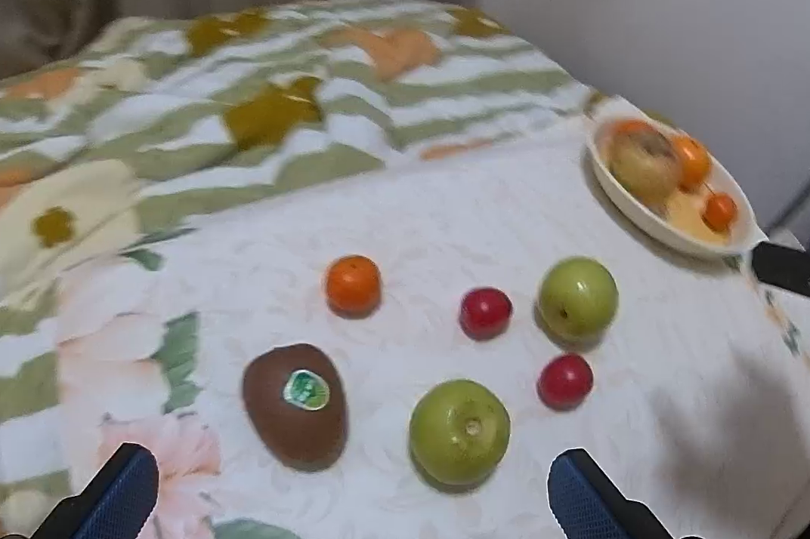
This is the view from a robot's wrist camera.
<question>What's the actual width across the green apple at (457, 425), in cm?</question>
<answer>5.1 centimetres.</answer>
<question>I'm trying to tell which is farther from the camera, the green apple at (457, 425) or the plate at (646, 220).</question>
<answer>The plate.</answer>
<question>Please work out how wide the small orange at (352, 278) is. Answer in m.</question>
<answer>0.035 metres.</answer>
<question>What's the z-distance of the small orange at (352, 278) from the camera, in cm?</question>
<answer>28.0 centimetres.</answer>
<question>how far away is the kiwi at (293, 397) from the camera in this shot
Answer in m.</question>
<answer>0.221 metres.</answer>
